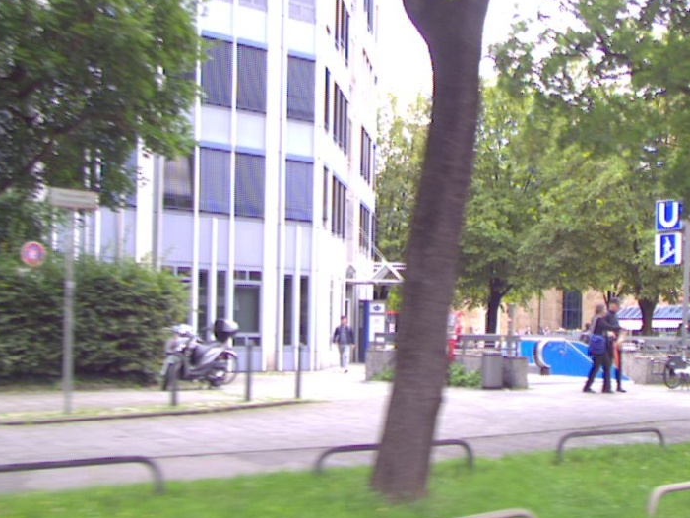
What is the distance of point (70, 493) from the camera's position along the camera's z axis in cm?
687

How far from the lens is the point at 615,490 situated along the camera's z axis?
8.18 metres

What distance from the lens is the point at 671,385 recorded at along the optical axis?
2083 centimetres

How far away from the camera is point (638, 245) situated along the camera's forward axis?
4205 cm

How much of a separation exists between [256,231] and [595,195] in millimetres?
17250

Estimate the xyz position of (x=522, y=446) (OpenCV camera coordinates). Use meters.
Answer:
(1.90, 1.93, 10.29)

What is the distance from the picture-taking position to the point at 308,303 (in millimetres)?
31056

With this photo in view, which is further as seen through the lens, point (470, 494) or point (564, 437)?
point (564, 437)

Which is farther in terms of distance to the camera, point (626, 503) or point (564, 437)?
point (564, 437)

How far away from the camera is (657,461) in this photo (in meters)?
10.3

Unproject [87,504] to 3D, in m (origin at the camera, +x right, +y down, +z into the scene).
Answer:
(-1.80, 1.65, 6.72)

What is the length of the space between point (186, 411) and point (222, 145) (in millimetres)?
17492

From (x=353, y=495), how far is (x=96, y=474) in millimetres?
2361

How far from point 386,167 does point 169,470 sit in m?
46.3

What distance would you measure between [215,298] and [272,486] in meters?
21.5

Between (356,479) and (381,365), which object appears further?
(381,365)

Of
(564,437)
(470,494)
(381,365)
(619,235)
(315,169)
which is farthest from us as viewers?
(619,235)

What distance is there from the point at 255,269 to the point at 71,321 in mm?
13192

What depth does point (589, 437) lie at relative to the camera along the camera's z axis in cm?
1169

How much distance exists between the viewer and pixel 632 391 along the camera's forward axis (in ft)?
60.7

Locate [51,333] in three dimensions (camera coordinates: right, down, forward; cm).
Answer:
(-511, 126, 1703)

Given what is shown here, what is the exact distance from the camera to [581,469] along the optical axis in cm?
930

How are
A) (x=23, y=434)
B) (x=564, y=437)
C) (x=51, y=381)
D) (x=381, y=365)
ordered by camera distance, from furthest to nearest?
(x=381, y=365), (x=51, y=381), (x=564, y=437), (x=23, y=434)
